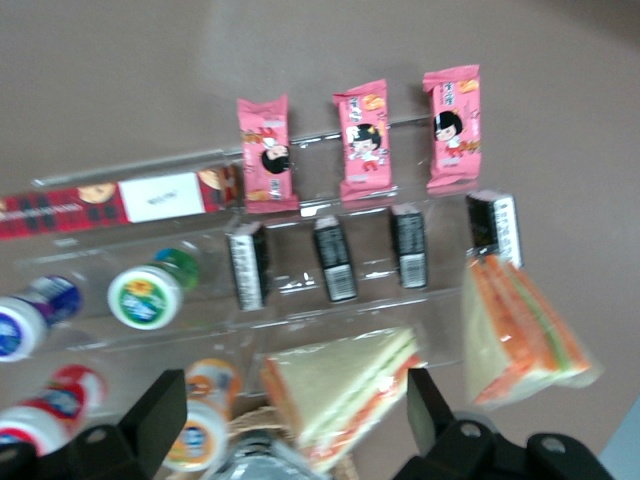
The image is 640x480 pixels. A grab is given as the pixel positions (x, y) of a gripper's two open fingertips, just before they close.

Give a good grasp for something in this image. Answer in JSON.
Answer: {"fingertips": [[331, 147], [393, 140]]}

